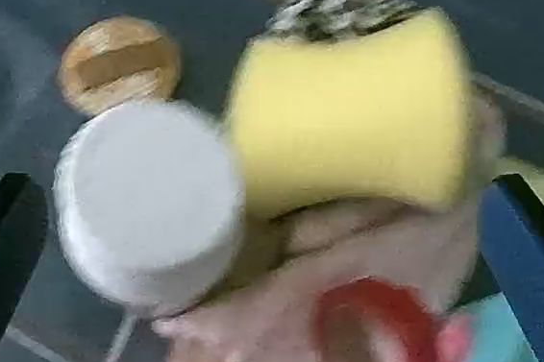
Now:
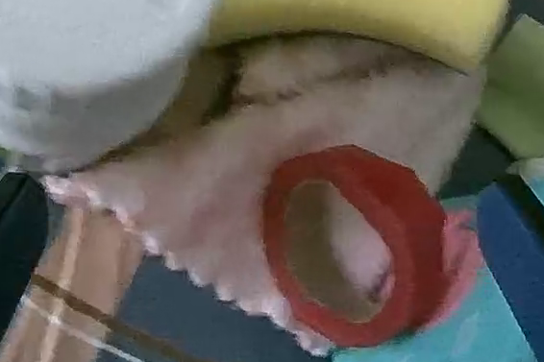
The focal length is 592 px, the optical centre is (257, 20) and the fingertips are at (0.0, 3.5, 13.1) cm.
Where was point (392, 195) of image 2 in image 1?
[394, 309]
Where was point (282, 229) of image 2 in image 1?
[327, 342]
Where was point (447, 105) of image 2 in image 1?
[456, 230]
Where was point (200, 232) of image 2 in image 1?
[269, 349]
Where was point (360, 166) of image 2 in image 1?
[373, 292]
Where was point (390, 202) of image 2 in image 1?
[393, 314]
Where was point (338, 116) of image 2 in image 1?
[363, 256]
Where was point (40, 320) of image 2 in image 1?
out of view
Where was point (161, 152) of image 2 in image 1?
[238, 295]
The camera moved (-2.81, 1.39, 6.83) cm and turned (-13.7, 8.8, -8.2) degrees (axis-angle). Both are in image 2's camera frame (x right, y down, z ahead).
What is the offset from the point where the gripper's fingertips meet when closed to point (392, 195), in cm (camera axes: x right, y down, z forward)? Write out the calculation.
In image 1: (394, 309)
Lens distortion: significant, but it mostly cancels in the depth
Without the rotation = (394, 309) rotated by (13.7, -8.8, 8.2) degrees = (265, 154)
Shift in x = 265 − 392 = -127 px
Pixels from centre = 265 − 257 = 8 px
Depth = (focal length × move right − pixels from centre × move ahead) ÷ shift = (592 × (-2.81) − 8 × 6.83) ÷ (-127) = (-1663.52 − 54.64) ÷ (-127) = -1718.16 ÷ (-127) = 13.5 cm
Right of the camera ≈ 3.2 cm
Down from the camera ≈ 4.2 cm
Offset = (right, down, depth) − fingertips = (3.2, 4.2, 13.5) − (0.0, 3.5, 13.1) = (3.2, 0.7, 0.4) cm
Between the fingers? maybe
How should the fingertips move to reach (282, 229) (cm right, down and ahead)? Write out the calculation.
In image 1: (327, 342)
Lens distortion: significant, but it mostly cancels in the depth
Without the rotation = (327, 342) rotated by (13.7, -8.8, 8.2) degrees = (201, 177)
Shift in x = 201 − 282 = -81 px
Pixels from centre = 201 − 257 = -56 px
Depth = (focal length × move right − pixels from centre × move ahead) ÷ shift = (592 × (-2.81) − (-56) × 6.83) ÷ (-81) = (-1663.52 − (-382.48)) ÷ (-81) = -1281.04 ÷ (-81) = 15.8 cm
Right of the camera ≈ 0.7 cm
Down from the camera ≈ 5.8 cm
Offset = (right, down, depth) − fingertips = (0.7, 5.8, 15.8) − (0.0, 3.5, 13.1) = (0.7, 2.3, 2.7) cm
Between the fingers? no
